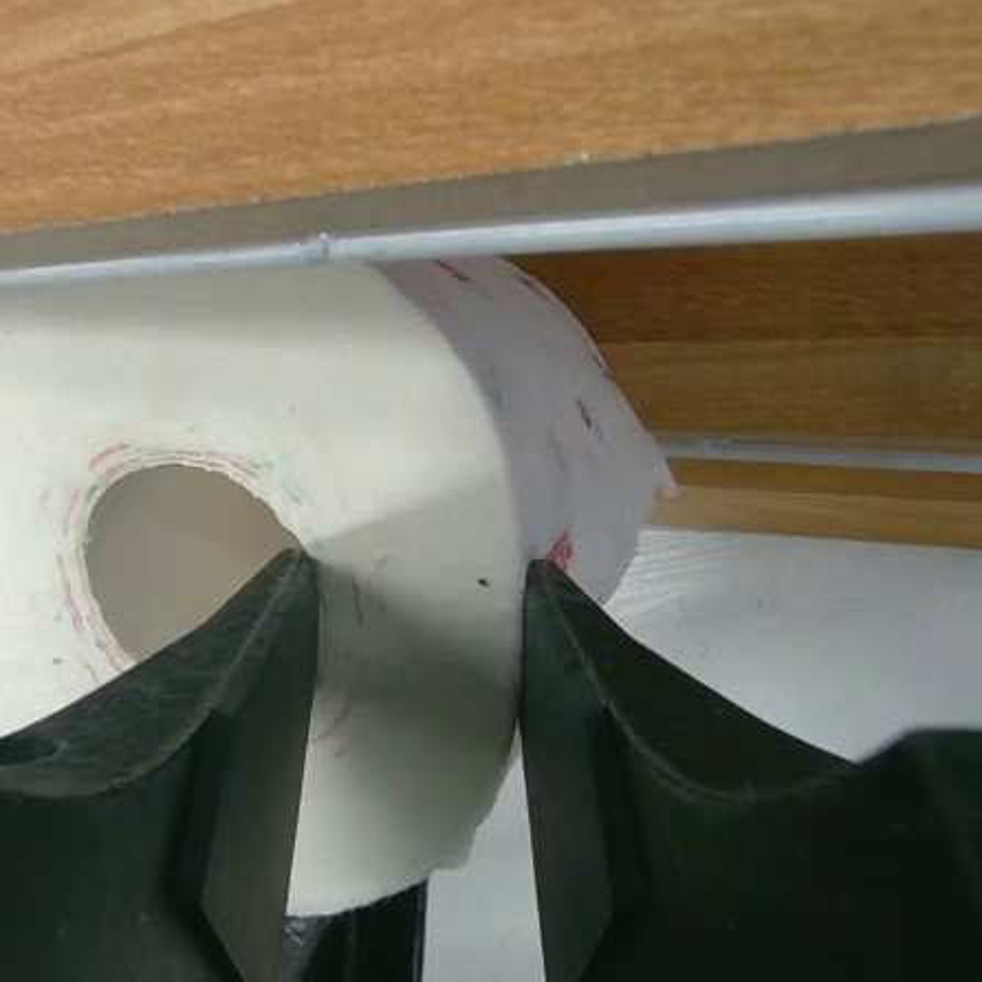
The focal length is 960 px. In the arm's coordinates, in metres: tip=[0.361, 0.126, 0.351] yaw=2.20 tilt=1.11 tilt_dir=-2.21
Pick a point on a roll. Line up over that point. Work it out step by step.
Roll: at (373, 415)
Going straight down, the gripper lands at: (414, 569)
Error right in the picture ≈ 0.008 m, ignoring height (the point only appears left of the landing spot because of the viewpoint)
Error up in the picture ≈ 0.019 m
Picture right, in the arm's axes = (cos(yaw), sin(yaw)) = (cos(2.20), sin(2.20)) = (-0.589, 0.808)
Picture up, in the arm's axes = (-sin(yaw), cos(yaw)) = (-0.808, -0.589)
Move = error right * picture right + error up * picture up = 0.008 * (-0.589, 0.808) + 0.019 * (-0.808, -0.589) = (-0.020, -0.005) m
Target = tip + move = (0.361, 0.126) + (-0.020, -0.005) = (0.341, 0.121) m
Length of the move = sqrt((-0.020)^2 + (-0.005)^2) = 0.021 m
Lined up before moving (within 0.02 m)? 0.021 >= 0.02, so no
